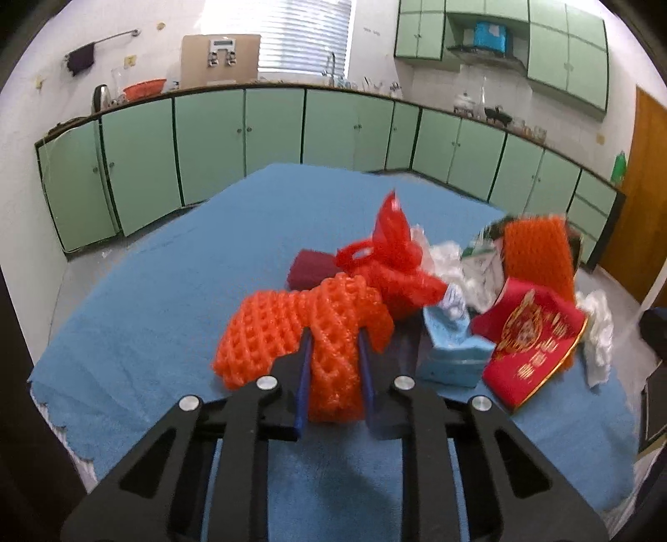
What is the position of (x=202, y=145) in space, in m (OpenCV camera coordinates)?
(-0.789, -0.755, 1.223)

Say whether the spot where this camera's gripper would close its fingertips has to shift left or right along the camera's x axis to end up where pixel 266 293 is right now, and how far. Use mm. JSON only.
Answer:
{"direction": "left", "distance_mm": 43}

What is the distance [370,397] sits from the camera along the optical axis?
3.02 inches

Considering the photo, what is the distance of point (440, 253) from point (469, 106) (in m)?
2.708

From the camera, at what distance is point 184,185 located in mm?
1287

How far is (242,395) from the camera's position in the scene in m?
0.069

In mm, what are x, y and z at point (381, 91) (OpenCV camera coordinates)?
(490, -2019, 2293)

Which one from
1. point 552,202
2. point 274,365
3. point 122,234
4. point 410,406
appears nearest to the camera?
point 410,406

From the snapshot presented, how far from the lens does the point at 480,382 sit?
154 mm

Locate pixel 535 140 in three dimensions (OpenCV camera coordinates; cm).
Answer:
(164.3, -110.8, 143.1)

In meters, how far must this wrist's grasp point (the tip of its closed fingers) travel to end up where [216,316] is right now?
0.107

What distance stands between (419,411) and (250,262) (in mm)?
213

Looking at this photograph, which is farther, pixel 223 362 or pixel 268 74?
pixel 268 74

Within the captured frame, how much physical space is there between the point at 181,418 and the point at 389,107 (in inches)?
96.49

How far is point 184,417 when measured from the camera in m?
0.056

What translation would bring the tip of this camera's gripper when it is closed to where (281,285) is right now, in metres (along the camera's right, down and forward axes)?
(-0.047, -0.025, 0.087)

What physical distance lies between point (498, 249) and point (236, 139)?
1.593m

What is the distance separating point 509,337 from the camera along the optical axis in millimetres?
150

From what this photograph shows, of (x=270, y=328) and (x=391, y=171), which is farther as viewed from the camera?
(x=391, y=171)

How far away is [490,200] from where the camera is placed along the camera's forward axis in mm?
1972

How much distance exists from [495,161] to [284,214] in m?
2.256

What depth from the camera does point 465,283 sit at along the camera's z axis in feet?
0.602

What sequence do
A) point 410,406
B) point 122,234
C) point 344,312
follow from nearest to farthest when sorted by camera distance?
point 410,406 < point 344,312 < point 122,234

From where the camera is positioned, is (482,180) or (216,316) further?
(482,180)

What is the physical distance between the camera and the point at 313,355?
0.104 m

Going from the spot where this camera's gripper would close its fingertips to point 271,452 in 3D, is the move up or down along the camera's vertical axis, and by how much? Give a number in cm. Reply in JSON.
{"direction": "down", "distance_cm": 6.4}

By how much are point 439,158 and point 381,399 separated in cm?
266.5
